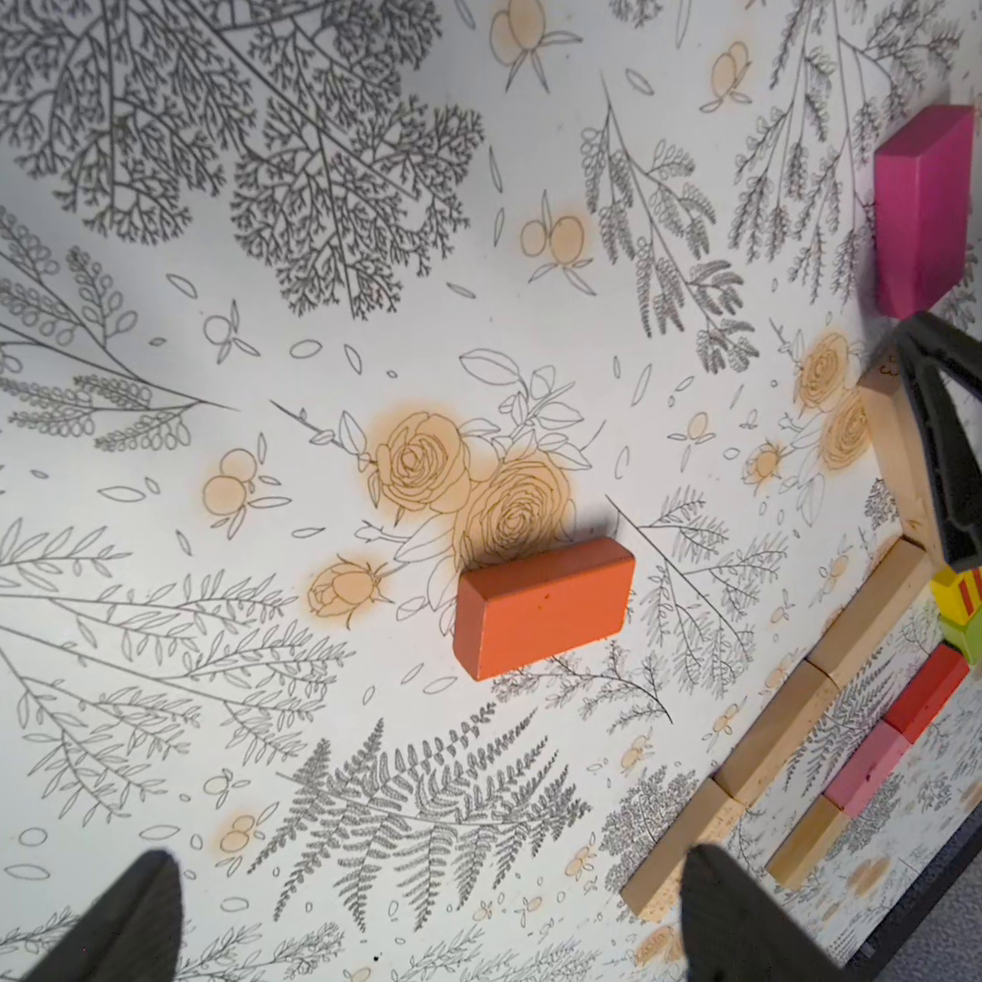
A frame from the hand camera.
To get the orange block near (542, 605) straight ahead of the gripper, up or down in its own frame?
Down.
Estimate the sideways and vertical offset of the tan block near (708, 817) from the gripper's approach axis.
Right: 14.4 centimeters / down: 20.1 centimeters.
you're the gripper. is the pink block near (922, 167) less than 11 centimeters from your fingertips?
No.
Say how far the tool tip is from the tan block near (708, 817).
~30.1 centimeters.
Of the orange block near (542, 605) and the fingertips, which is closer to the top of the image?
The orange block near (542, 605).
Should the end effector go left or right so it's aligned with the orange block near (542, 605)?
Right.
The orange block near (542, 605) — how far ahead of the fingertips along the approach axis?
~10.9 centimeters.
